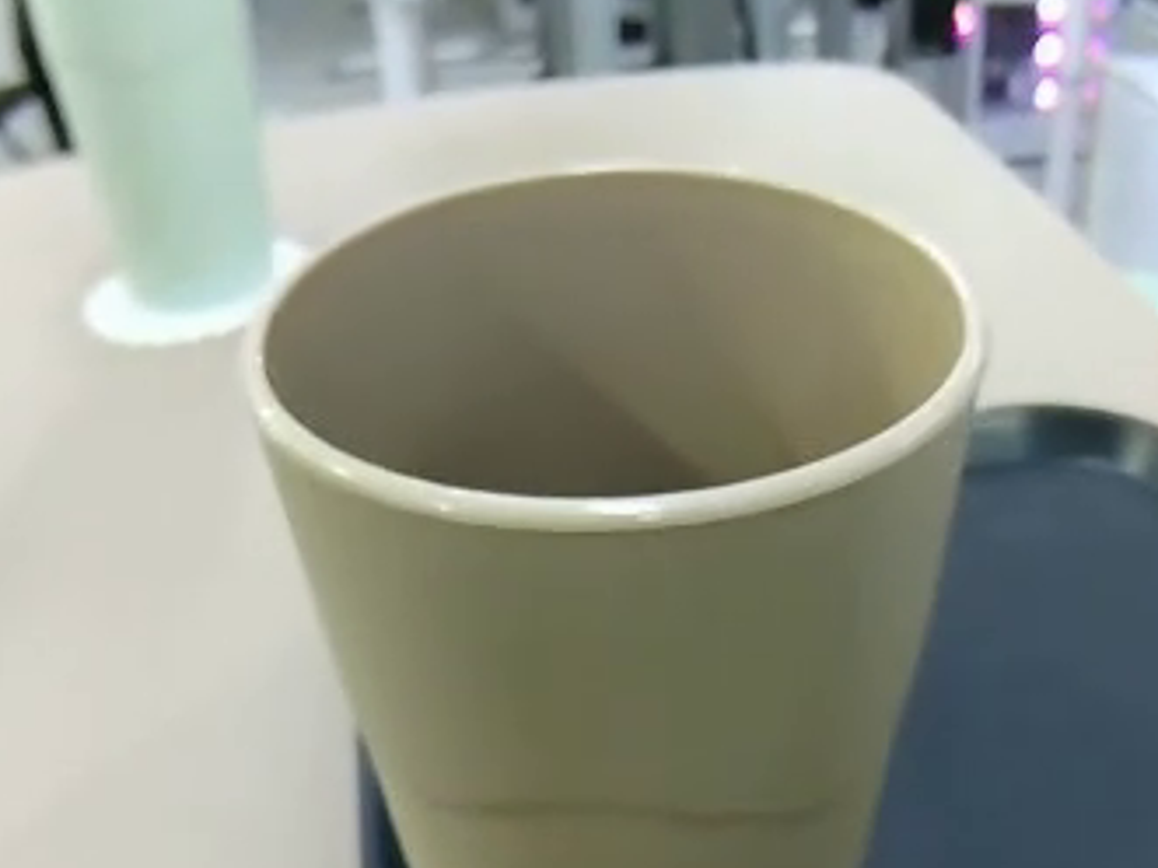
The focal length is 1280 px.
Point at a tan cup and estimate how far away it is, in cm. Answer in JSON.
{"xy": [624, 652], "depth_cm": 12.3}
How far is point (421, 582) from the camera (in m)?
0.123
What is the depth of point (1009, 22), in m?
2.657
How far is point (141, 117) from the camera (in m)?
0.434
